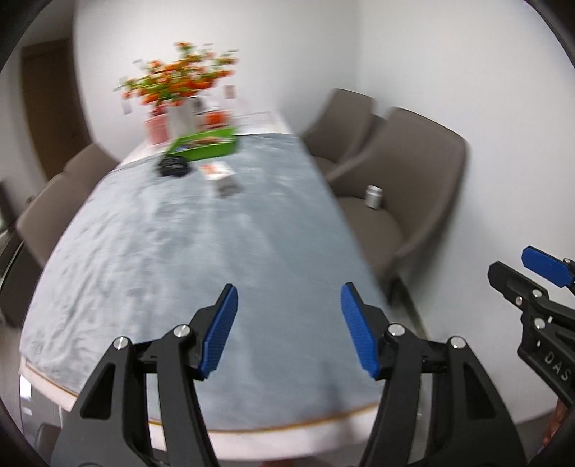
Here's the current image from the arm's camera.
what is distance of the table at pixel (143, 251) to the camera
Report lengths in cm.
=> Estimated at 34.8 cm.
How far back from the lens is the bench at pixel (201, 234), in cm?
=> The depth is 37.7 cm.
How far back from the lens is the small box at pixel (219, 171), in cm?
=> 44.7 cm from the camera.
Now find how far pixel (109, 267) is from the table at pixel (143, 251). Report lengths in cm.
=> The distance is about 8.6 cm.
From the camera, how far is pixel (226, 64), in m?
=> The depth is 0.624 m.
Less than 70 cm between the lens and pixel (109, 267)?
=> yes
